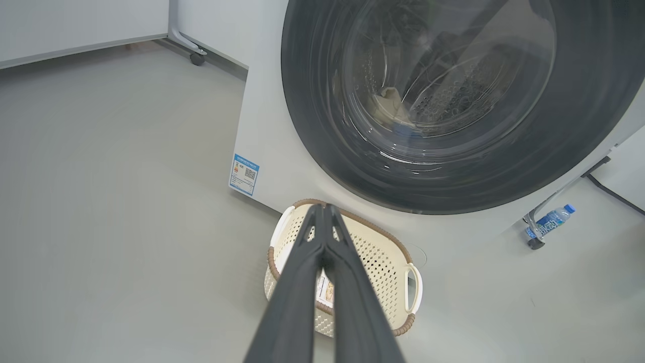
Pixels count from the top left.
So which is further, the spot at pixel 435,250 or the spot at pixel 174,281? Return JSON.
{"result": "spot at pixel 435,250"}
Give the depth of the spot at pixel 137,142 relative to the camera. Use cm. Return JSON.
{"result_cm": 67.4}
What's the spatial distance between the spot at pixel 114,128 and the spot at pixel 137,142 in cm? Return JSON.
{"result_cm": 8.6}
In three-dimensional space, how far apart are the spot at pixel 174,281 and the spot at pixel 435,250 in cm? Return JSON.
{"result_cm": 54.9}
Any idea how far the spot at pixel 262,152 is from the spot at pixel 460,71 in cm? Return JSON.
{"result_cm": 40.8}
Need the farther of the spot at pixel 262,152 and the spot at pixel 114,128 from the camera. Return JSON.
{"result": "spot at pixel 114,128"}
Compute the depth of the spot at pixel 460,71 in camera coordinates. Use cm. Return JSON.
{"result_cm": 41.0}
